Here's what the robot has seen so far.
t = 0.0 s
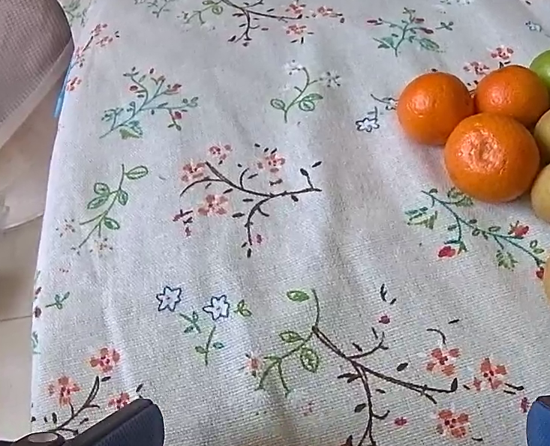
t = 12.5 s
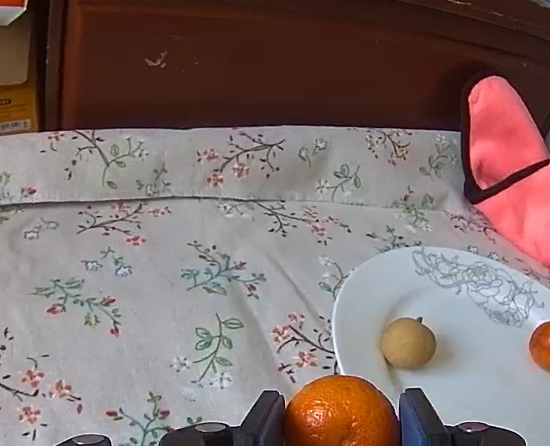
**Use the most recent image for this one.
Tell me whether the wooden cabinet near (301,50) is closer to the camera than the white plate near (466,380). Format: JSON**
{"answer": false}

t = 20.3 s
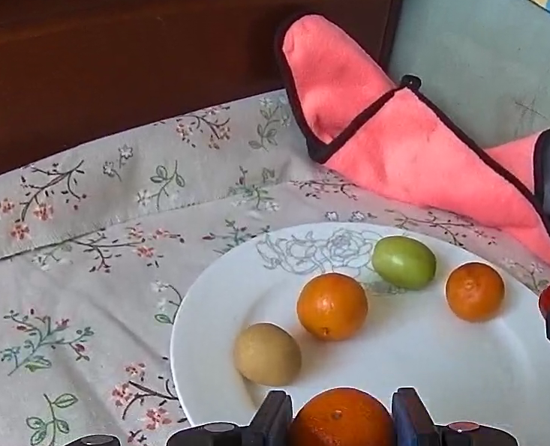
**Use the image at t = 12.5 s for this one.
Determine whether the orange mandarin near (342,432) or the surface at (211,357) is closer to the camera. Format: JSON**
{"answer": "orange mandarin near (342,432)"}

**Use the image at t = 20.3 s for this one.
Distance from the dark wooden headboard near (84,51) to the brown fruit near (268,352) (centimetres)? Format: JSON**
{"answer_cm": 22}

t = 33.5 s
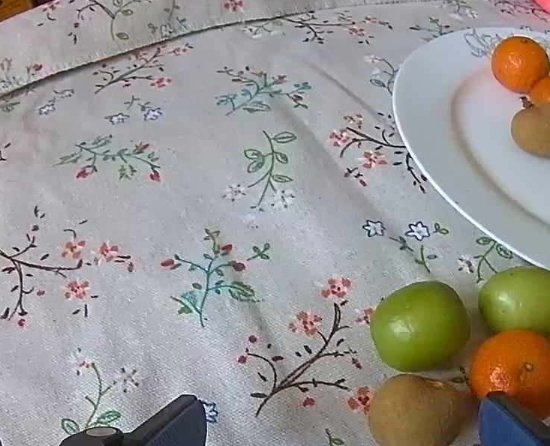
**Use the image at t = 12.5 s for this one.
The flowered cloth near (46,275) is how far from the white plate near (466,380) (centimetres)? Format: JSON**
{"answer_cm": 24}

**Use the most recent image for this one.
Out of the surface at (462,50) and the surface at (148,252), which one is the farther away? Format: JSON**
{"answer": "surface at (462,50)"}

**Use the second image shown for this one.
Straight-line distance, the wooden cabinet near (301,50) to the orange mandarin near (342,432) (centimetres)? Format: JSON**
{"answer_cm": 31}

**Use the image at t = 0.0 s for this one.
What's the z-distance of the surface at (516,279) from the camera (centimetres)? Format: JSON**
{"answer_cm": 18}

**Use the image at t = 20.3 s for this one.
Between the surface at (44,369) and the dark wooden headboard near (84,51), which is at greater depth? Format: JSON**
{"answer": "dark wooden headboard near (84,51)"}

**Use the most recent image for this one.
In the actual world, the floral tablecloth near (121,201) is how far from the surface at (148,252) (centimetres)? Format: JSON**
{"answer_cm": 3}

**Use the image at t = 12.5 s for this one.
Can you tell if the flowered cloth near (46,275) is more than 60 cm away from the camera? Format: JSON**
{"answer": false}

